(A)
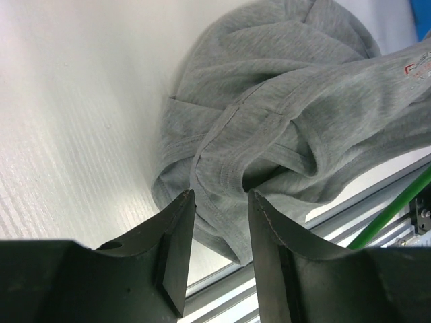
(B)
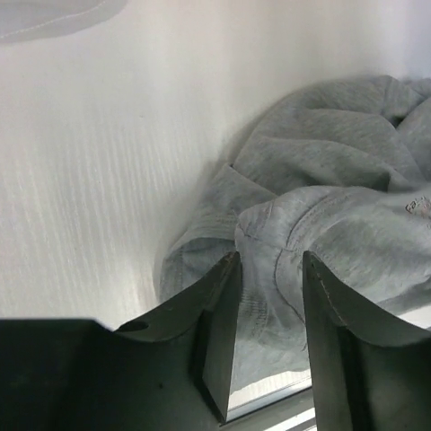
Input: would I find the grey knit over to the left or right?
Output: Right
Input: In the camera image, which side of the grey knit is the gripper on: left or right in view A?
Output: Left
